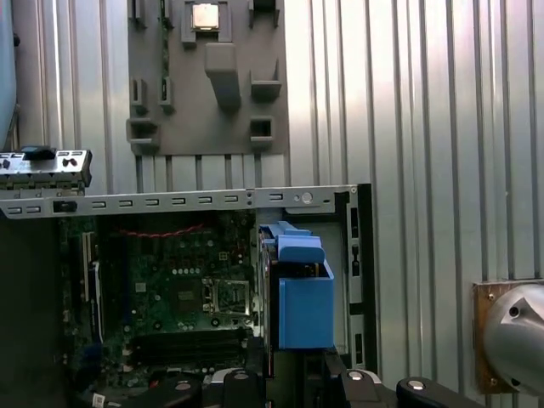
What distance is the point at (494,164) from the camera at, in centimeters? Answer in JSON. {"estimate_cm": 47.0}
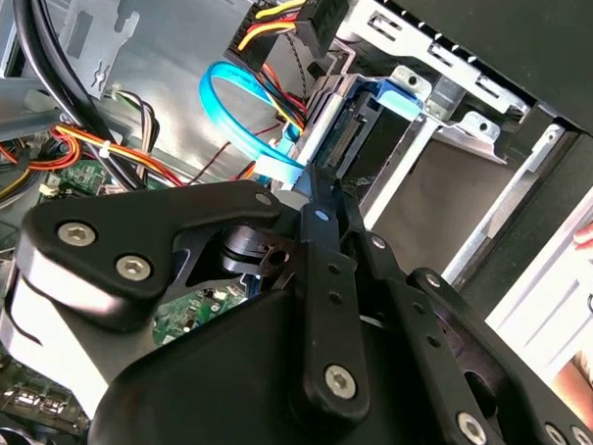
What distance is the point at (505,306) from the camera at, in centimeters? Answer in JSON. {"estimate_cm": 37.8}
